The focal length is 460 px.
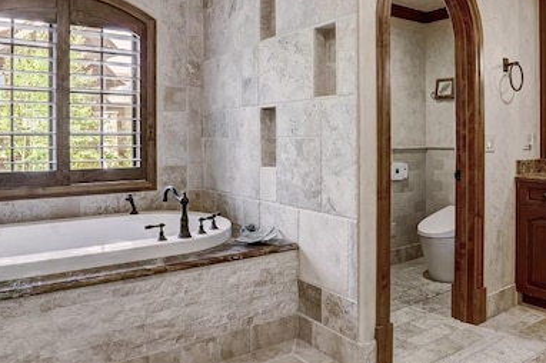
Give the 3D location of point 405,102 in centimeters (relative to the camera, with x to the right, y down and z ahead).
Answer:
(129, -78, 442)

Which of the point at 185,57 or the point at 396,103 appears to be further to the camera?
the point at 396,103

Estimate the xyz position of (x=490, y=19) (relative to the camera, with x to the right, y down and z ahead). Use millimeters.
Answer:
(1448, -1081, 2960)

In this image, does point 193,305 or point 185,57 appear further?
point 185,57

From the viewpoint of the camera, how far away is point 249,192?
3165mm

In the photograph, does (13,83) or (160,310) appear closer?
(160,310)

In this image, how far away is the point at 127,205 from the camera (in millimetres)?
3456

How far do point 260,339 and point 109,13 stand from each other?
8.06 ft

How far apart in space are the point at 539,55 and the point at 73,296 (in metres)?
3.43

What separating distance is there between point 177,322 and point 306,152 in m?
1.11

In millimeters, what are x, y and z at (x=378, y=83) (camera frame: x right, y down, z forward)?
(540, -507, 2316)

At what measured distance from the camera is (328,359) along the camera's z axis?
2512 mm

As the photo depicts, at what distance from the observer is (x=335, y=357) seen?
250 cm

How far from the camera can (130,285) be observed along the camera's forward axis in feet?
7.08

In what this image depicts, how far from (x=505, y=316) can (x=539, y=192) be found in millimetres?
868

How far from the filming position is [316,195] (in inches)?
100

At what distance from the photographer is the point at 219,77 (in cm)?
343

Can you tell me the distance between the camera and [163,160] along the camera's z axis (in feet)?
11.7

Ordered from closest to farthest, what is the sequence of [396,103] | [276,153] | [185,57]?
[276,153] < [185,57] < [396,103]

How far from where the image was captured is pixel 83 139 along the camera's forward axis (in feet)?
10.7

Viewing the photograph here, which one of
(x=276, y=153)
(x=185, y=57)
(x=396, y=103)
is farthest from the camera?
(x=396, y=103)

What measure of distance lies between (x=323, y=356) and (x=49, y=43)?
8.59 ft

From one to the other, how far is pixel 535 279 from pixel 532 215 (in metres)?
0.44
